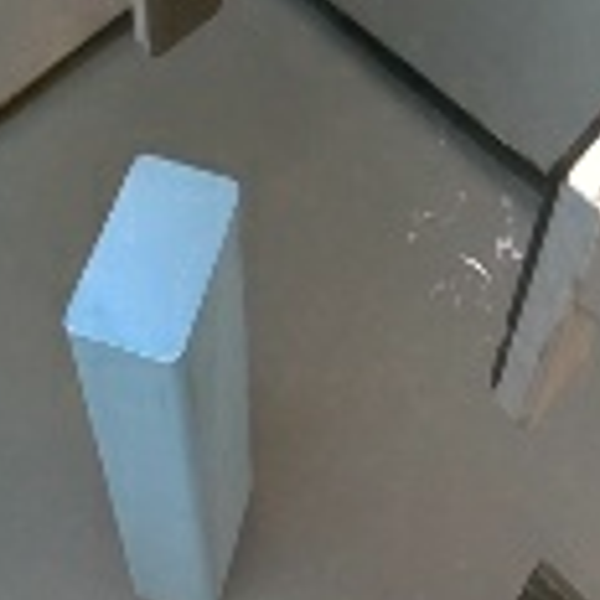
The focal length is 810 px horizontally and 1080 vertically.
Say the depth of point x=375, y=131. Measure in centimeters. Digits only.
34.0
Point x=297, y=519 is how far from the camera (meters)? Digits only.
0.255
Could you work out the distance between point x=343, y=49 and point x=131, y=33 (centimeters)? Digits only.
9.6
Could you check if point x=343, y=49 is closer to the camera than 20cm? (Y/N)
N
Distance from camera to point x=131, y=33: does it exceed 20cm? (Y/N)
Y
